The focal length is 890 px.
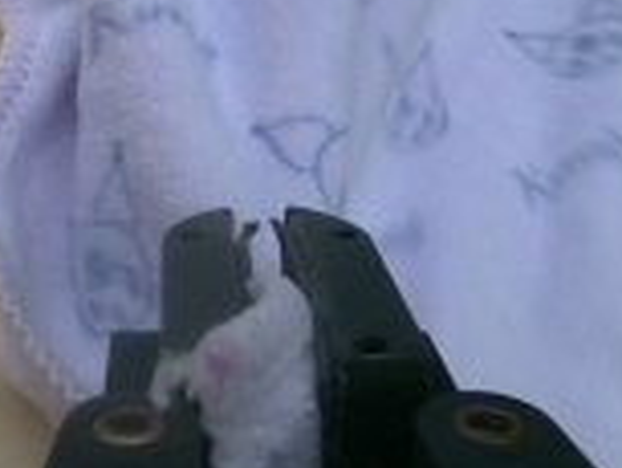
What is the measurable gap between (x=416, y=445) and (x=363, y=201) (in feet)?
0.325

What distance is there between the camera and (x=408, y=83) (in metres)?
0.189

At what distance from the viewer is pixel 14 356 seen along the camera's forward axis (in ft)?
0.396

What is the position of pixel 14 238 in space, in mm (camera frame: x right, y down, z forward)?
(-43, 1, 123)

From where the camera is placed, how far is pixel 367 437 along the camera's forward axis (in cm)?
7.9

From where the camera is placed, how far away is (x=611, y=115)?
8.23 inches

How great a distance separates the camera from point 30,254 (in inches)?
4.89

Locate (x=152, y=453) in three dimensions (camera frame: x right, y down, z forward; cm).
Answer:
(-1.2, 1.7, 6.8)

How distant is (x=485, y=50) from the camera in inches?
8.15

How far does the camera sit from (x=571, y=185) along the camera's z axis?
19.7 cm

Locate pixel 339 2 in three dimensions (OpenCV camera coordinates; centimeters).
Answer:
(0.5, -4.4, 16.9)

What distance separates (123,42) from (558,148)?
108 mm

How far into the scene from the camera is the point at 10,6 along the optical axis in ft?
0.529

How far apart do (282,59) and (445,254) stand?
1.91 inches

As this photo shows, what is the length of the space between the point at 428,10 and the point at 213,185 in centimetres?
10.1

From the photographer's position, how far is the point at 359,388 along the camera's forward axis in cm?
7.8
